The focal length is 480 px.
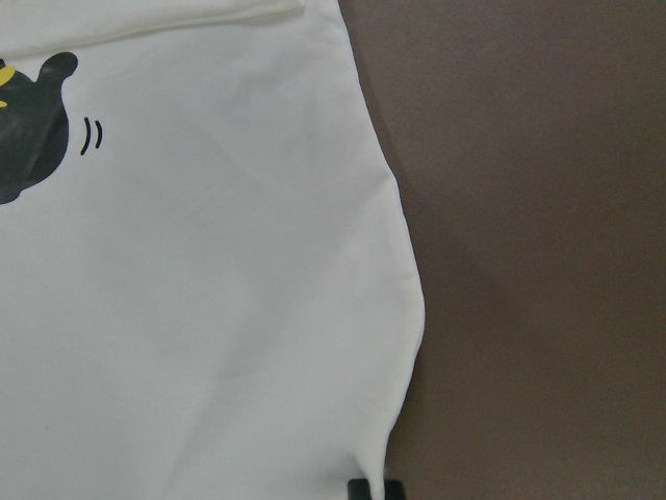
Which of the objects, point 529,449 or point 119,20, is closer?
point 529,449

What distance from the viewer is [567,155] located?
235mm

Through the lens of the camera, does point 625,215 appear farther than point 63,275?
No

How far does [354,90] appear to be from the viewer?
254 millimetres

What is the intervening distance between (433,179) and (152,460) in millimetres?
207

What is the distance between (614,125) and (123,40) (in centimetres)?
26.7

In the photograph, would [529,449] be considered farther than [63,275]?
No

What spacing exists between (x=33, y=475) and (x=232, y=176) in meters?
0.198

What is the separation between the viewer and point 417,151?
0.248 meters

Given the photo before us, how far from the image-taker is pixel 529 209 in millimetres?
237

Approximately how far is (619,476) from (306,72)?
252 millimetres

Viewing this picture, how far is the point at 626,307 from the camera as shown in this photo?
0.744 ft

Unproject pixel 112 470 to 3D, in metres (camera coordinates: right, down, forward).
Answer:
(-0.118, 0.118, 0.256)

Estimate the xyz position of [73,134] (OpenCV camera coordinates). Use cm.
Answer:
(-15.1, -6.6, 27.9)

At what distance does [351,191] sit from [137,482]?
0.189 m

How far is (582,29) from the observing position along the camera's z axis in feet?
0.778

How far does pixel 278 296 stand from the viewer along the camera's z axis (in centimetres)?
25.2

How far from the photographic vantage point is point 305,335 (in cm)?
24.4

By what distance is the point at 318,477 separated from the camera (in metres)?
0.221

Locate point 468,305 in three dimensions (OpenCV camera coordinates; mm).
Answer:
(67, 28, 239)

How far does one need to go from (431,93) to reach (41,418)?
27.8 cm
